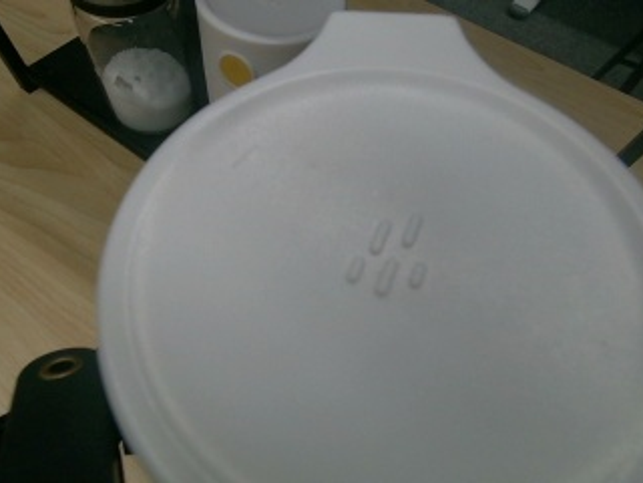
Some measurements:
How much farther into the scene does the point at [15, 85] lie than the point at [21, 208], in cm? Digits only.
5.6
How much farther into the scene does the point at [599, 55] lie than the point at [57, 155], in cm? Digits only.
134.7
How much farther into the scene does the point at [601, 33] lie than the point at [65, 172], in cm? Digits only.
141.9
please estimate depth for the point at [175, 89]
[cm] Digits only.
32.8
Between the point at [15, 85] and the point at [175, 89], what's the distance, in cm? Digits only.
14.7
